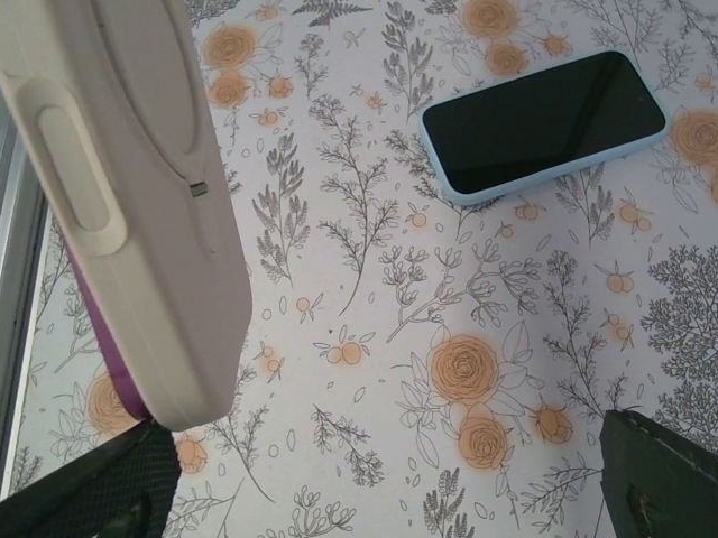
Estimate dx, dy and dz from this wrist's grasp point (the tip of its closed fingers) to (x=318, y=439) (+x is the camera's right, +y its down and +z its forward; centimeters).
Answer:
(-2.9, 6.1, 17.4)

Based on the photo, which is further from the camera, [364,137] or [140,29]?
[364,137]

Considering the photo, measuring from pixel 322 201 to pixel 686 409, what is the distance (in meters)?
0.244

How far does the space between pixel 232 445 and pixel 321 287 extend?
0.103 metres

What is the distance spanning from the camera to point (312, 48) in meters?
0.360

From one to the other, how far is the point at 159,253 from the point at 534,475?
0.773 ft

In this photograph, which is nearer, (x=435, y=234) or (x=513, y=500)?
(x=513, y=500)

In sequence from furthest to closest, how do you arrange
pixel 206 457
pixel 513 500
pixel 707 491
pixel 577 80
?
pixel 577 80, pixel 206 457, pixel 513 500, pixel 707 491

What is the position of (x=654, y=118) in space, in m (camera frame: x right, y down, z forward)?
(0.188, -0.096, 0.295)

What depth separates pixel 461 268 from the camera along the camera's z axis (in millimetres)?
291

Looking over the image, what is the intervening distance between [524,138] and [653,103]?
0.088 m

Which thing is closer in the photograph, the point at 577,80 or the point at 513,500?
the point at 513,500

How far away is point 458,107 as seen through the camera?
31.4cm

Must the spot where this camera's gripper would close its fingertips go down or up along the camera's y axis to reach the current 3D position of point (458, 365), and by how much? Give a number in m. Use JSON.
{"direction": "down", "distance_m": 0.021}

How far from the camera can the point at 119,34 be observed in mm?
88

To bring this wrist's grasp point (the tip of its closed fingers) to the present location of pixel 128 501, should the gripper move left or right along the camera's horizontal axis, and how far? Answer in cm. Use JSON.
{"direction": "left", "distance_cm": 4.5}

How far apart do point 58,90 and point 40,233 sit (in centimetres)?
31.4

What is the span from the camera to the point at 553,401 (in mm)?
260

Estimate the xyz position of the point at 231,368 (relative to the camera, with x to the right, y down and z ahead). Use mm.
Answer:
(-29, 23, 111)

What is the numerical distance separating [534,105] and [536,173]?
0.050m

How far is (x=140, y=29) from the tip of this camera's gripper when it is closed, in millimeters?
97

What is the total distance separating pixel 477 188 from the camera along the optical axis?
0.294 metres

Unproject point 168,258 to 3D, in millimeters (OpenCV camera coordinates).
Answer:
(-35, -2, 91)

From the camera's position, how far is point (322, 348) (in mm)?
286

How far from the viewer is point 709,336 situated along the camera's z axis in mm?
261

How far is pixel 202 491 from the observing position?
26.8cm

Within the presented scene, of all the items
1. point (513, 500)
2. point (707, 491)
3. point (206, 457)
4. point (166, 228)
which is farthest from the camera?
point (206, 457)
